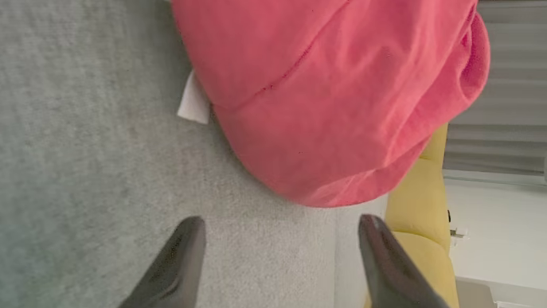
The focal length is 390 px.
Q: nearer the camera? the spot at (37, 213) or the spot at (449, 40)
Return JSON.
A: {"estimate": "spot at (37, 213)"}
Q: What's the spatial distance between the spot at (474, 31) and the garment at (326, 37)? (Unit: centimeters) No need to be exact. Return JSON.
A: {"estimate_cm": 11}
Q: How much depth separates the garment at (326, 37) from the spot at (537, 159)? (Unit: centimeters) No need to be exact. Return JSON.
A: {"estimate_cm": 328}
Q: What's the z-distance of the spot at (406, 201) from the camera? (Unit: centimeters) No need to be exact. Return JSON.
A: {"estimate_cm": 200}
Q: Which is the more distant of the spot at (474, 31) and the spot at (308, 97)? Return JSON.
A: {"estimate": "spot at (474, 31)"}
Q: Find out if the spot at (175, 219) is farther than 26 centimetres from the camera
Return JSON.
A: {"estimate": false}
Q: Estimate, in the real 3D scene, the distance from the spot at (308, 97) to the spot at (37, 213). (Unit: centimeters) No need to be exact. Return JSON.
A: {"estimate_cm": 7}
